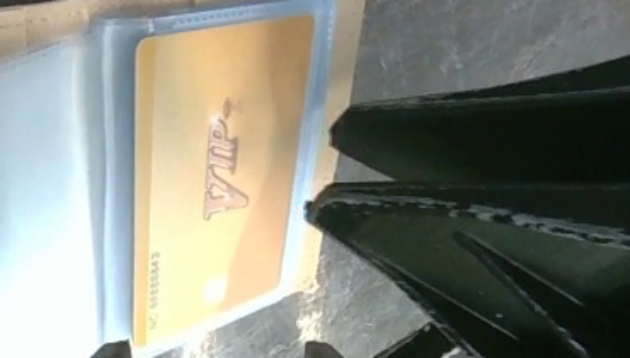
- Point (118, 184) closer than point (293, 127)? Yes or no?
- yes
- depth from camera for point (498, 230)
In cm, please. Round it. Tell me briefly.
- Looks like 18 cm.
- What depth does the camera see point (138, 149) at in cm? Round it. Tell me briefly.
- I'd say 17 cm.
- Check if point (118, 104) is closer to camera than point (215, 273). Yes or no?
- yes
